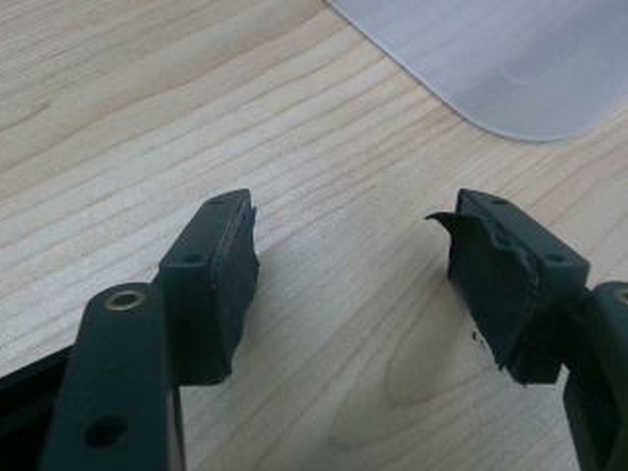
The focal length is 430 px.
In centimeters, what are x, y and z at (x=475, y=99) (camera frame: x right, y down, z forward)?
(5.2, -4.3, 13.4)

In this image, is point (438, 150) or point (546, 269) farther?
point (438, 150)

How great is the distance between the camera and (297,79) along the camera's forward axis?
14.0 cm

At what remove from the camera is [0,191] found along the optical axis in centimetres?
12.2

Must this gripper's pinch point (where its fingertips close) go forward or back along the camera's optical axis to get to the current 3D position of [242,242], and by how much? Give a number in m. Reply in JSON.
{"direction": "back", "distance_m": 0.024}

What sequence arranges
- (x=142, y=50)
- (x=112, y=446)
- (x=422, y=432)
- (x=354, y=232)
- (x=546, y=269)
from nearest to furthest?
1. (x=112, y=446)
2. (x=546, y=269)
3. (x=422, y=432)
4. (x=354, y=232)
5. (x=142, y=50)

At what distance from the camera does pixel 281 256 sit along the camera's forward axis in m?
0.112

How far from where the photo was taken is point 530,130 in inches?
5.05

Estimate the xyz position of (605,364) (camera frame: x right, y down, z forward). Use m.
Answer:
(0.042, 0.019, 0.060)

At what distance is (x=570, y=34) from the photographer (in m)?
0.147

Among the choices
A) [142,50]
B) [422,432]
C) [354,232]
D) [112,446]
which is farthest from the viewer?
[142,50]

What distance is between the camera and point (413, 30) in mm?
149

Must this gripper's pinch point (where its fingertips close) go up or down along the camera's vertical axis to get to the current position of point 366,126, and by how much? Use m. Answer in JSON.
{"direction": "up", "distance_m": 0.036}

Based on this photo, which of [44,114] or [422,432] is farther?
[44,114]

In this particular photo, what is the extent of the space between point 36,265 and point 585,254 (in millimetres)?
145

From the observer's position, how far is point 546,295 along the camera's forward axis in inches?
2.74

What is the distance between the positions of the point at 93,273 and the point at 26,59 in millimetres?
87

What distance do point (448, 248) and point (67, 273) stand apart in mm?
99

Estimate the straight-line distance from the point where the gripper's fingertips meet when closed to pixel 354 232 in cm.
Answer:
0.5

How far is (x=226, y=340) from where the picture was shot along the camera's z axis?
76 mm

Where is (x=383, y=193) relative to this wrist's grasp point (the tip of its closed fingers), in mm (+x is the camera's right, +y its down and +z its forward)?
(7, -14, 9)

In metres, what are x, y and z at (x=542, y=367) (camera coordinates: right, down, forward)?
(0.041, 0.024, 0.075)

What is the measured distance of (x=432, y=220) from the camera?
0.116m

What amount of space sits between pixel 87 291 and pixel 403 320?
80 millimetres

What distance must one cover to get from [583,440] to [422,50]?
0.408 feet

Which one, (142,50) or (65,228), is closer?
(65,228)

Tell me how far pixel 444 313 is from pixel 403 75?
3.17 inches
